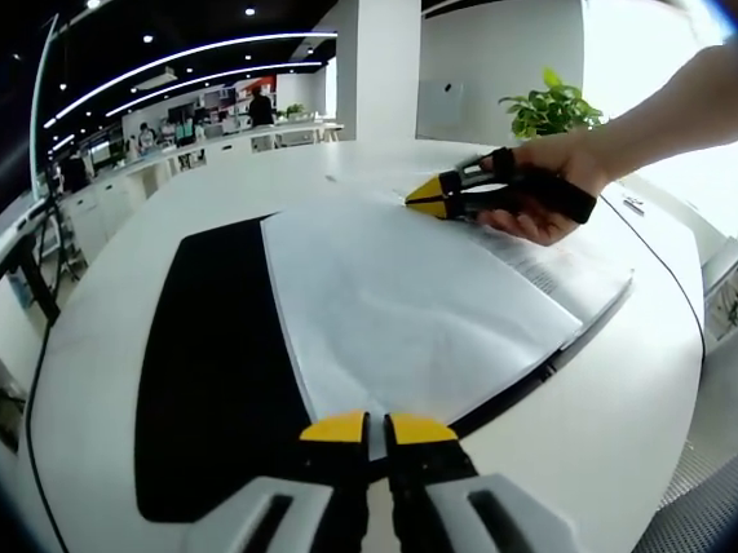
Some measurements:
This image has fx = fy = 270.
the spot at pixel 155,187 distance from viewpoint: 217.9 centimetres.
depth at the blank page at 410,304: 18.4 centimetres.
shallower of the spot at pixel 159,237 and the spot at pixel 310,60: The spot at pixel 159,237.
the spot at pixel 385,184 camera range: 44.7 centimetres.
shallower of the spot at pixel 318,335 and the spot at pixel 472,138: The spot at pixel 318,335.
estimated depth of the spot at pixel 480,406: 12.3 centimetres.
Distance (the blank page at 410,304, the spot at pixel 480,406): 8.4 centimetres.
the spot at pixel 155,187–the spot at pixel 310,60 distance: 538.7 centimetres.
